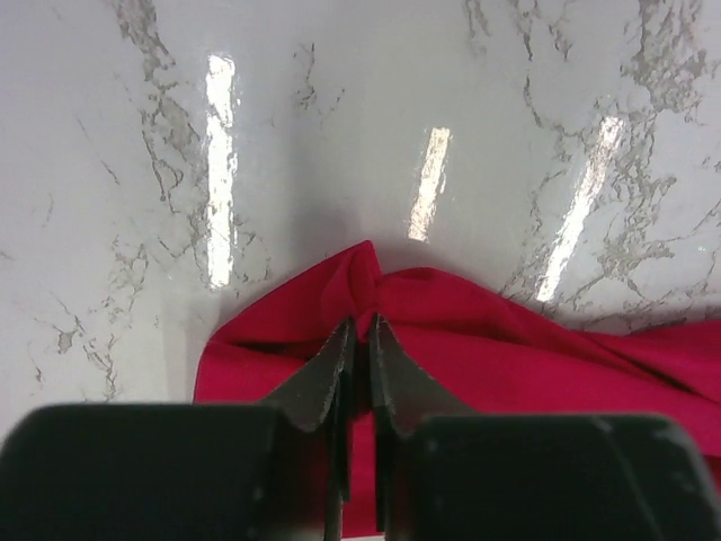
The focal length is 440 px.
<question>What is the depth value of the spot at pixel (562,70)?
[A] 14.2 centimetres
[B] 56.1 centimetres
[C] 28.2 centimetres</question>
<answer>[A] 14.2 centimetres</answer>
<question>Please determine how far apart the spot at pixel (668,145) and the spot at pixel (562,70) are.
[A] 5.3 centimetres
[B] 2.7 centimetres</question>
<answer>[A] 5.3 centimetres</answer>
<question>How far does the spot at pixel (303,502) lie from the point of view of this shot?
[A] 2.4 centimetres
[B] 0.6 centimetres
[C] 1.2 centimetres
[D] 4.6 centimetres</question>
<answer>[D] 4.6 centimetres</answer>
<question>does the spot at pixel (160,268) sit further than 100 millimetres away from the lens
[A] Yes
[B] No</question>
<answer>[A] Yes</answer>
